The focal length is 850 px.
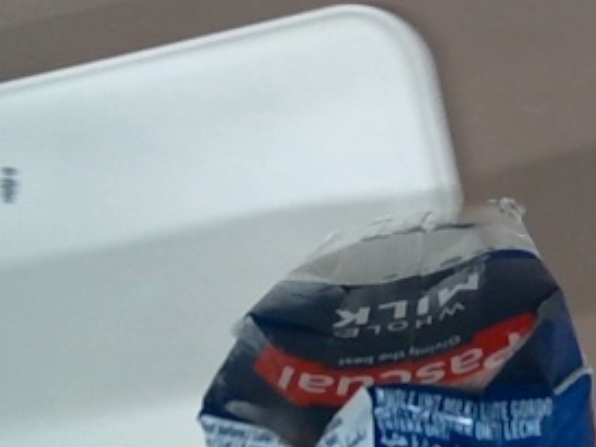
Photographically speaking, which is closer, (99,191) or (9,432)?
(99,191)

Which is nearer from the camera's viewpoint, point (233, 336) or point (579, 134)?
point (579, 134)

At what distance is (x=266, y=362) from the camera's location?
0.14 m

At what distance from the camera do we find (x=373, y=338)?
0.14 metres

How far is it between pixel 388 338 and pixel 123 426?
12.47 inches

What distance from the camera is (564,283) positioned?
1.315 ft

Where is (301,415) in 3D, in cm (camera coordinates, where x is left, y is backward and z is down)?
(-0.1, -12.7, 2.8)

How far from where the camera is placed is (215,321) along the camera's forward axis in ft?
1.35

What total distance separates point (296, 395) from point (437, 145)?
0.26 metres

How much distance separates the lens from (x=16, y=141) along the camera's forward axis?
39.2 centimetres

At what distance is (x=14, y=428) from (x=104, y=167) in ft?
0.45

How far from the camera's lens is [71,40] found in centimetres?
38.2

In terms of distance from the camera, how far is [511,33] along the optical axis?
0.37 m

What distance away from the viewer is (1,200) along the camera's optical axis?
40.0 cm

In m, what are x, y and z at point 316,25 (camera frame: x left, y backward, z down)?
(-0.009, -0.366, -0.085)

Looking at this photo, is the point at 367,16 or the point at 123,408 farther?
the point at 123,408

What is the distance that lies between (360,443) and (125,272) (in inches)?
11.62

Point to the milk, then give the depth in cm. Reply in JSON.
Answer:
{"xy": [393, 421], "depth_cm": 12.5}
